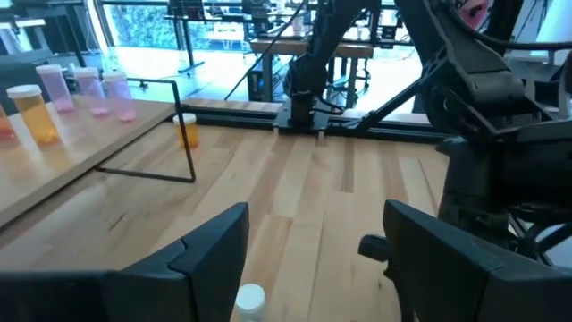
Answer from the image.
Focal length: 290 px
> Identify whether the end effector should move up or down in the wrist image to point at the white cap at (24, 90). Tell me briefly.
Move up in the image.
> Please say if the white cap at (24, 90) is on the left or right of the tool. Tell me briefly.
Left!
